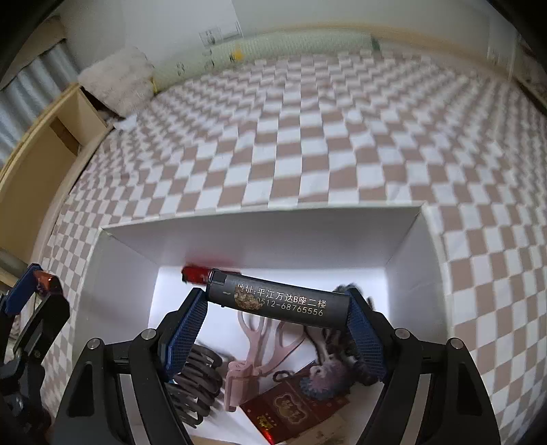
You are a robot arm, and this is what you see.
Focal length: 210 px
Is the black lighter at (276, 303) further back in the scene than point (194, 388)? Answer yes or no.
No
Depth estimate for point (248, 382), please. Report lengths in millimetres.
Point (248, 382) sits about 163 millimetres away.
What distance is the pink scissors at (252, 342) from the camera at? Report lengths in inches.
7.4 inches from the camera.
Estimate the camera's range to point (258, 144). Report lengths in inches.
Close to 13.0 inches.
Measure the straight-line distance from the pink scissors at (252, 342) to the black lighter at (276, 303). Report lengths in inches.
The distance is about 4.5 inches.
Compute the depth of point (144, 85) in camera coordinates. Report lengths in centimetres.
It's about 56.2 centimetres away.
